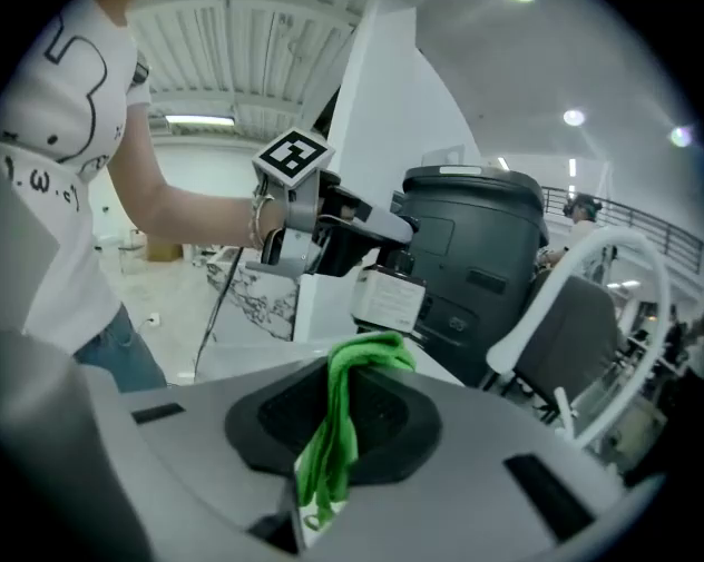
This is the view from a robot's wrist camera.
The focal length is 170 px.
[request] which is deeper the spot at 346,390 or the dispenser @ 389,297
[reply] dispenser @ 389,297
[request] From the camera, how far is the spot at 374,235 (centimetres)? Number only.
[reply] 16.9
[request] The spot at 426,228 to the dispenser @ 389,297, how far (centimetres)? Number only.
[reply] 49.3
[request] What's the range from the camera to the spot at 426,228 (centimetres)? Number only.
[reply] 55.2
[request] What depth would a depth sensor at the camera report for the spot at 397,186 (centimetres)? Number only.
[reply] 58.8
